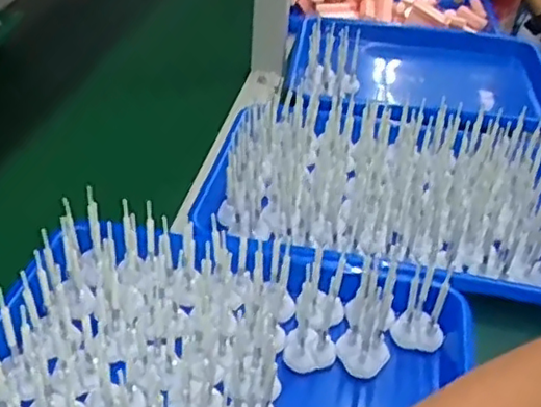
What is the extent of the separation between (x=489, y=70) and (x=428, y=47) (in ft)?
0.298

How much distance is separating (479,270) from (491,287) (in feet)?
0.113

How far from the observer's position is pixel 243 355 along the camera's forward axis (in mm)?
470

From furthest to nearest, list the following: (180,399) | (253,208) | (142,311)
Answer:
(253,208), (142,311), (180,399)

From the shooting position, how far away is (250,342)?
1.565 ft

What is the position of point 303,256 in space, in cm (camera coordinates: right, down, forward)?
(2.6, 4.2, 55.1)

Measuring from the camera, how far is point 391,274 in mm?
526

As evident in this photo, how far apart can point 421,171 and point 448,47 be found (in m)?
0.331

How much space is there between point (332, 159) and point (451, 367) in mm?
251

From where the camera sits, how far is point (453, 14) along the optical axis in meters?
1.006

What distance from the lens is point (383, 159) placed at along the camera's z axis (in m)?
0.694

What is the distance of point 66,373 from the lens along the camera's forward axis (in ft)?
1.505

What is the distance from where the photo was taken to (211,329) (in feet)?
1.607

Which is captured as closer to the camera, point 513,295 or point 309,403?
point 309,403

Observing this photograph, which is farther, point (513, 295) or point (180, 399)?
point (513, 295)

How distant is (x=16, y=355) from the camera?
1.477 feet

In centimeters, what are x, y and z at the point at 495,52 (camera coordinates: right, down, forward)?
(30.7, -20.6, 93.6)

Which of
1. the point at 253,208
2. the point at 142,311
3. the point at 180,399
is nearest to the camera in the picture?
the point at 180,399

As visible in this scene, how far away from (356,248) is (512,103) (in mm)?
489

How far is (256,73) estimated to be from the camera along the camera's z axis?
89.4 centimetres

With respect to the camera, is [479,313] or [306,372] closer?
[306,372]

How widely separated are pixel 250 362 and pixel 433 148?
1.173ft

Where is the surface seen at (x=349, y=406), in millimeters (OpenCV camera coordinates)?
(54, 140, 479)
